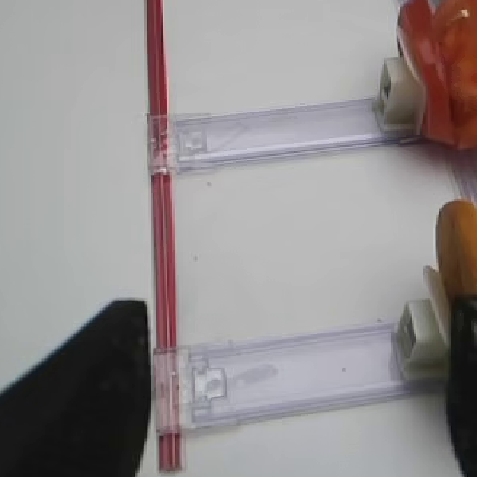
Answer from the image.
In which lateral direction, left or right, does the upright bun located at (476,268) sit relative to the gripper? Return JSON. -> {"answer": "right"}
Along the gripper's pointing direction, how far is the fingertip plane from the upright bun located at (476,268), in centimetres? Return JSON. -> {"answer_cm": 12.7}
